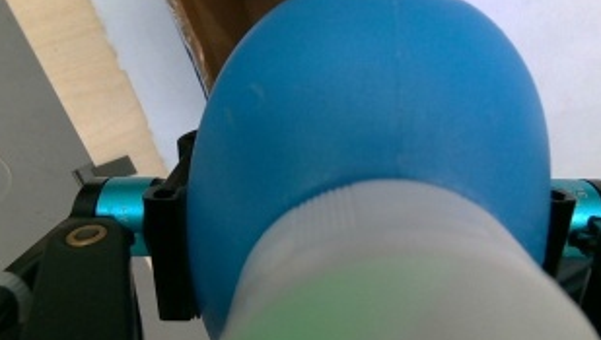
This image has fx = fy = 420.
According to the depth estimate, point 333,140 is 79 mm from the camera.
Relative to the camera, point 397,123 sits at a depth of 78 mm.
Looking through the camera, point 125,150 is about 424 mm away.
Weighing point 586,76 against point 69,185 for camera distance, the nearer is point 586,76.
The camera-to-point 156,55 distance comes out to 380 mm.
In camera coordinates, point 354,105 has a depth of 79 mm.
